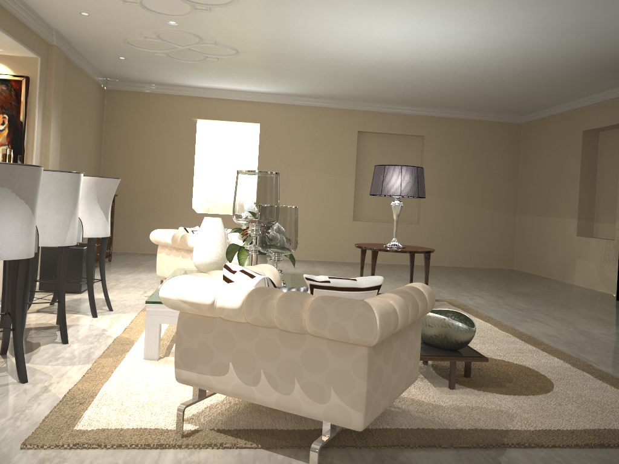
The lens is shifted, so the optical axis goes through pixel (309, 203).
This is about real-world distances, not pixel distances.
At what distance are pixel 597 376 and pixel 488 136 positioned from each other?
581cm

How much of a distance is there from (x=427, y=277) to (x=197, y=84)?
4.50 meters

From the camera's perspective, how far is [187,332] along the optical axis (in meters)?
1.93

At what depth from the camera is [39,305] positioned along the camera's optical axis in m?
3.83

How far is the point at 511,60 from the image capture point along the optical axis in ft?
17.4

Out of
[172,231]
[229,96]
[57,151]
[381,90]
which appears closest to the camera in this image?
[172,231]

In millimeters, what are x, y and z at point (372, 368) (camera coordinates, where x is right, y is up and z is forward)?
(194, -507, 1645)

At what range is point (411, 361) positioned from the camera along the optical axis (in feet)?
6.60

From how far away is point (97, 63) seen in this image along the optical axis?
6.54 m

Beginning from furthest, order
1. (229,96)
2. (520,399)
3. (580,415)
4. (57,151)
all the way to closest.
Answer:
(229,96)
(57,151)
(520,399)
(580,415)

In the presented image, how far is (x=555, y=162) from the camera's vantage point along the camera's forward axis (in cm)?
732

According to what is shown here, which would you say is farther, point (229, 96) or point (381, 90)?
point (229, 96)

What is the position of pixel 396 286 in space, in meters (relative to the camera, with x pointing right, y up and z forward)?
(0.93, -0.89, 5.75)

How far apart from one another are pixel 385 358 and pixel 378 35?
3.65 metres

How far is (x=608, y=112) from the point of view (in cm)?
630

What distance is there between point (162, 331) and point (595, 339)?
2.93 m

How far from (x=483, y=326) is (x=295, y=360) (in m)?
2.57

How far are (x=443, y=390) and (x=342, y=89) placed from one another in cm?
524

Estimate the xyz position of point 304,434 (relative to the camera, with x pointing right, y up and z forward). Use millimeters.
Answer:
(-18, -826, 1915)

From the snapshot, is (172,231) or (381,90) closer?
(172,231)

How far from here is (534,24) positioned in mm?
4276

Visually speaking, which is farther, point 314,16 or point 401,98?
point 401,98

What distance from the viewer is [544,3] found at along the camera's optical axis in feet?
12.6
